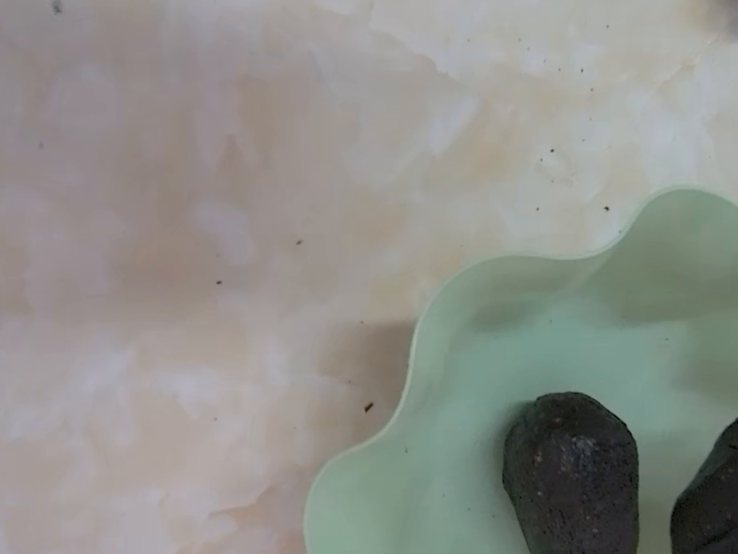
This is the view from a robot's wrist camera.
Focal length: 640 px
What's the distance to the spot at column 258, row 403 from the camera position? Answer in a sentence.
I'd say 24.7 centimetres.
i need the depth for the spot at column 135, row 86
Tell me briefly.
20.6 centimetres or so.
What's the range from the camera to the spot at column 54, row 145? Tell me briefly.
Roughly 20.7 centimetres from the viewpoint.
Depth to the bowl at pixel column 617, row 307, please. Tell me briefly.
Estimated at 26.1 centimetres.
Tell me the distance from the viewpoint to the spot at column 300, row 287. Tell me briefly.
Close to 23.7 centimetres.
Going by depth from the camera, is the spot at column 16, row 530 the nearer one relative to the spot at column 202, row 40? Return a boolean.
false
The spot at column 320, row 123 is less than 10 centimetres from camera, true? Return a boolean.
false
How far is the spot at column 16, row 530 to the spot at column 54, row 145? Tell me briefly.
About 13.4 centimetres, straight-line.
